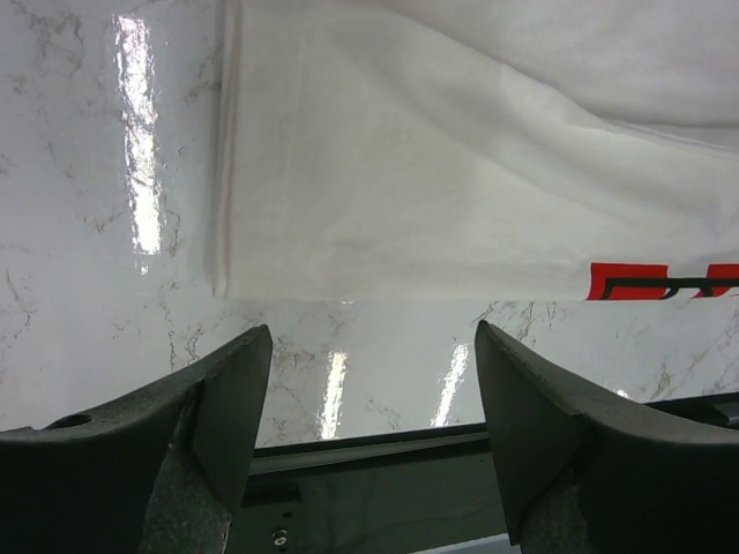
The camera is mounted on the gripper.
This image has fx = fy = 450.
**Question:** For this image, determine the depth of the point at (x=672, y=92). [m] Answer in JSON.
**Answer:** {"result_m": 0.249}

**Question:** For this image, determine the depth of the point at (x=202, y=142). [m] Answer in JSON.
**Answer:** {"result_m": 0.193}

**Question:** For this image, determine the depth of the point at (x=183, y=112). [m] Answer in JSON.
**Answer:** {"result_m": 0.185}

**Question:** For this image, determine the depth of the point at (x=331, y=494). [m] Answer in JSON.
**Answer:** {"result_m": 0.328}

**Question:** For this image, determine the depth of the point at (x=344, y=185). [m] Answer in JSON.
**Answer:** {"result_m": 0.221}

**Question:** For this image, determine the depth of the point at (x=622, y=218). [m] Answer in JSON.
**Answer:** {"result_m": 0.284}

